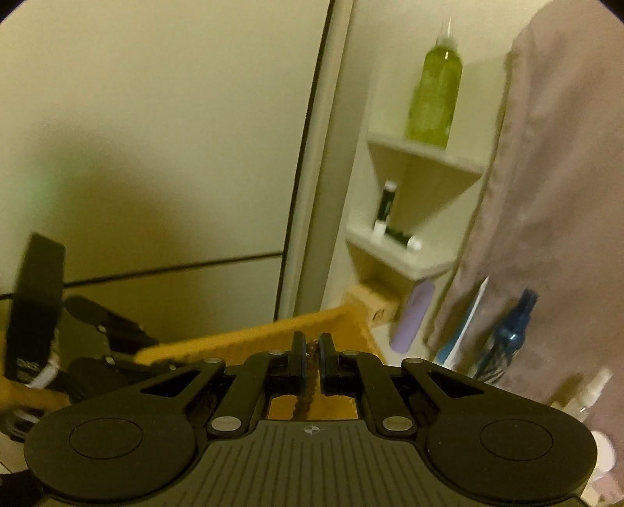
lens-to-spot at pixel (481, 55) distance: 241 mm
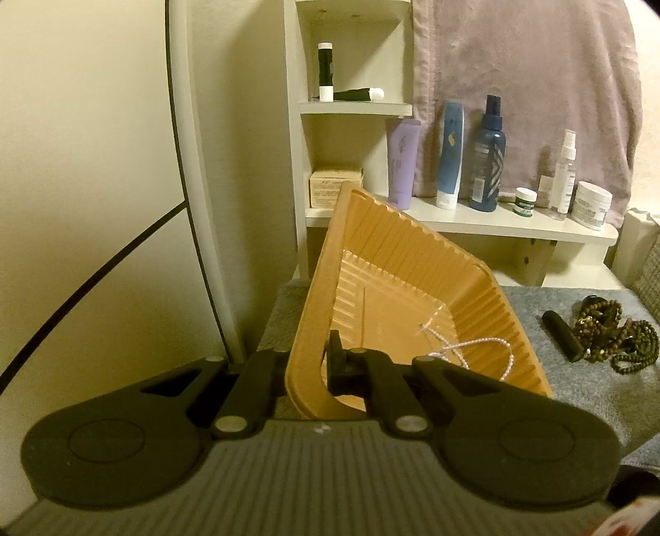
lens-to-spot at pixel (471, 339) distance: 280 mm
